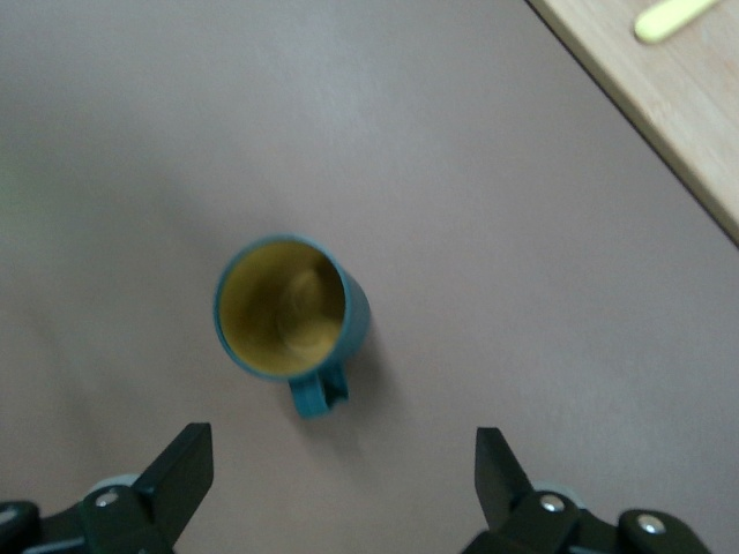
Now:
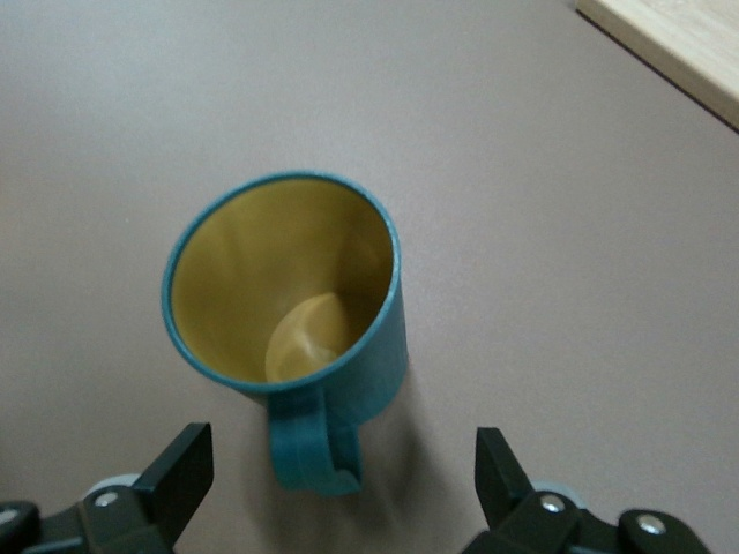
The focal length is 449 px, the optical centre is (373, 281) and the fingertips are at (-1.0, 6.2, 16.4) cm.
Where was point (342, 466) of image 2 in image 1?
[335, 396]
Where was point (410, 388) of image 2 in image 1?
[372, 329]
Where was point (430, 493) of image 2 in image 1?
[390, 390]
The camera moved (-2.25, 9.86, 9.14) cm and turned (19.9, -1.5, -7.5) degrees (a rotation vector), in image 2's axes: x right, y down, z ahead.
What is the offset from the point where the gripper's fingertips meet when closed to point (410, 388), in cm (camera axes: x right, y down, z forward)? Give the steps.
In image 1: (372, 329)
Lens distortion: small
Without the rotation = (372, 329) rotated by (-19.9, 1.5, 7.5) degrees = (366, 500)
Shift in y = 500 − 388 = 112 px
Pixels from centre = 500 − 281 = 219 px
Depth = (focal length × move down − pixels from centre × move ahead) ÷ shift = (449 × 9.86 − 219 × 9.14) ÷ 112 = (4427.14 − 2001.66) ÷ 112 = 2425.48 ÷ 112 = 21.7 cm
Right of the camera = (x − centre x) × depth ÷ focal length = (410 − 373) × 21.7 ÷ 449 = 1.8 cm
Down from the camera = (y − centre y) × depth ÷ focal length = (388 − 281) × 21.7 ÷ 449 = 5.2 cm
From the fingertips = (right, down, depth) − fingertips = (1.8, 5.2, 21.7) − (-1.0, 6.2, 16.4) = (2.8, -1.0, 5.3) cm
Between the fingers? no
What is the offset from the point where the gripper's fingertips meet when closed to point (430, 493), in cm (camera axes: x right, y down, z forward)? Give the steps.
In image 1: (390, 390)
Lens distortion: small
Without the rotation = (390, 390) rotated by (-19.9, 1.5, 7.5) degrees = (377, 581)
Shift in y = 581 − 493 = 88 px
Pixels from centre = 581 − 281 = 300 px
Depth = (focal length × move down − pixels from centre × move ahead) ÷ shift = (449 × 9.86 − 300 × 9.14) ÷ 88 = (4427.14 − 2742) ÷ 88 = 1685.14 ÷ 88 = 19.1 cm
Right of the camera = (x − centre x) × depth ÷ focal length = (430 − 373) × 19.1 ÷ 449 = 2.4 cm
Down from the camera = (y − centre y) × depth ÷ focal length = (493 − 281) × 19.1 ÷ 449 = 9.0 cm
From the fingertips = (right, down, depth) − fingertips = (2.4, 9.0, 19.1) − (-1.0, 6.2, 16.4) = (3.4, 2.8, 2.7) cm
Between the fingers? no
